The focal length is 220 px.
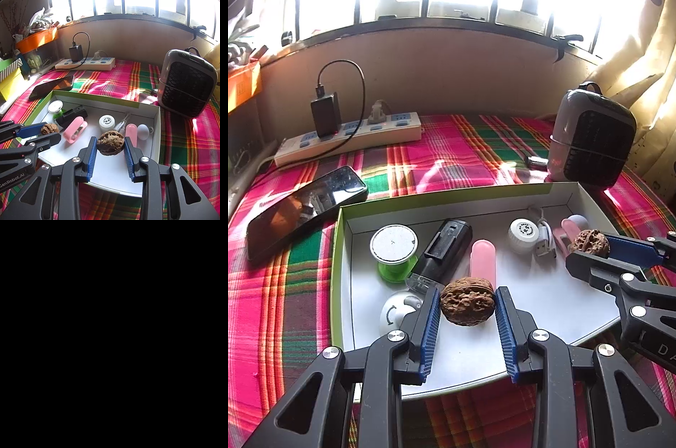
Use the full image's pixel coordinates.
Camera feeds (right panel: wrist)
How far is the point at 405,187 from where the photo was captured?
0.243 meters

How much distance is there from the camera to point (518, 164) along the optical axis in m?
0.296

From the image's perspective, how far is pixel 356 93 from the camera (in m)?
0.378

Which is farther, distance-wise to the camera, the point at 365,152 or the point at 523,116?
the point at 523,116

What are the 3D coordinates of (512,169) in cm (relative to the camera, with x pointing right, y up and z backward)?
(7.9, 7.3, -28.1)

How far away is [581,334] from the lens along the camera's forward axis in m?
0.137

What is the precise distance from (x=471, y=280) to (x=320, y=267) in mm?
138

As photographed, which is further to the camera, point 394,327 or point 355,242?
point 355,242

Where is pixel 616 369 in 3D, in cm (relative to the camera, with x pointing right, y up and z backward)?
(5.4, -4.8, -4.6)

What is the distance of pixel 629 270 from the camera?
8.9 centimetres

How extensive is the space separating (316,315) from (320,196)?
133mm

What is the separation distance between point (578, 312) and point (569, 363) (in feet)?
0.385

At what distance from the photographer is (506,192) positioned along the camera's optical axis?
20.1cm

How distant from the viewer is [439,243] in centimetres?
16.6

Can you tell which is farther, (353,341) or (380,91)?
(380,91)

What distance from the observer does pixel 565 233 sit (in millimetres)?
185

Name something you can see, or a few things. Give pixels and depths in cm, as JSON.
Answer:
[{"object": "tray", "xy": [542, 195], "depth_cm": 21.4}, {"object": "pink capsule", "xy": [483, 261], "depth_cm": 15.3}]

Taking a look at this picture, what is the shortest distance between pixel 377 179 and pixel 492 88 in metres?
0.347
